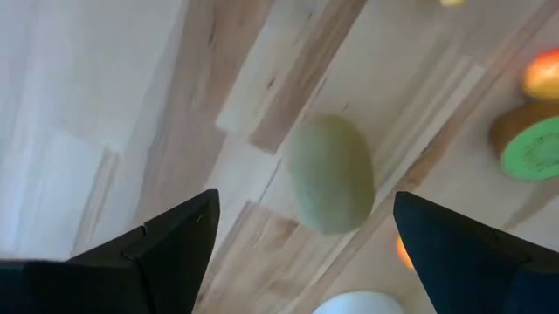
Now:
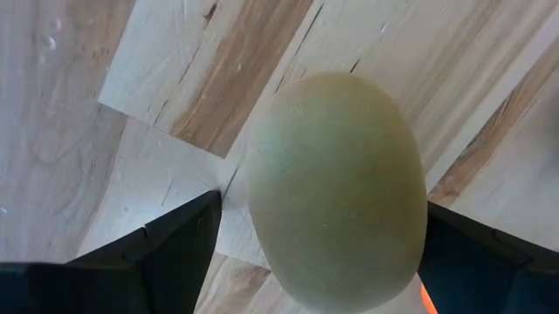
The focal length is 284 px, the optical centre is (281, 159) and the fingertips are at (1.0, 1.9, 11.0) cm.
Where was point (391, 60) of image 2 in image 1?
[366, 104]
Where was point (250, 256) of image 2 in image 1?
[286, 213]
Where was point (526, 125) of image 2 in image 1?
[462, 138]
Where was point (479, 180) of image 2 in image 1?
[434, 173]
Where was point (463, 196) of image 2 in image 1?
[423, 184]
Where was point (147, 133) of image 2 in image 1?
[235, 141]
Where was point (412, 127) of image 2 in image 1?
[383, 141]
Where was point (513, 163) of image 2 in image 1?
[456, 163]
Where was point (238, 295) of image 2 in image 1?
[278, 237]
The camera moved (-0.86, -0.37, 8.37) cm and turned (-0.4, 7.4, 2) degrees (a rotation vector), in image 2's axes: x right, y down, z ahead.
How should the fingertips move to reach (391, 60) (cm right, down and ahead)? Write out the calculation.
In image 1: (366, 104)
Lens distortion: small
With the camera's turn undone = (366, 104) rotated by (0.4, -7.4, -2) degrees = (325, 101)
Parallax in x = 325 - 391 = -66 px
Pixels from centre = 325 - 281 = 44 px
Depth = (focal length * move right - pixels from centre * move ahead) / parallax = (284 * (-0.86) - 44 * 8.37) / (-66) = (-244.24 - 368.28) / (-66) = -612.52 / (-66) = 9.3 cm
Right of the camera = (x - centre x) * depth / focal length = (391 - 281) * 9.3 / 284 = 3.6 cm
Down from the camera = (y - centre y) * depth / focal length = (60 - 159) * 9.3 / 284 = -3.2 cm
Offset = (right, down, depth) - fingertips = (3.6, -3.2, 9.3) - (1.0, 1.9, 11.0) = (2.6, -5.1, -1.7) cm
Would closing now pinch that exact spot? no
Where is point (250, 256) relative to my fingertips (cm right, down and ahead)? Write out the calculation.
In image 1: (286, 213)
Lens distortion: small
With the camera's turn undone = (286, 213) rotated by (0.4, -7.4, -2) degrees = (251, 212)
Parallax in y = 212 - 256 = -44 px
Pixels from centre = 212 - 159 = 53 px
Depth = (focal length * move down - pixels from centre * move ahead) / parallax = (284 * (-0.37) - 53 * 8.37) / (-44) = (-105.08 - 443.61) / (-44) = -548.69 / (-44) = 12.5 cm
Right of the camera = (x - centre x) * depth / focal length = (250 - 281) * 12.5 / 284 = -1.4 cm
Down from the camera = (y - centre y) * depth / focal length = (256 - 159) * 12.5 / 284 = 4.3 cm
Offset = (right, down, depth) - fingertips = (-1.4, 4.3, 12.5) - (1.0, 1.9, 11.0) = (-2.4, 2.4, 1.5) cm
Would closing now pinch that exact spot? no
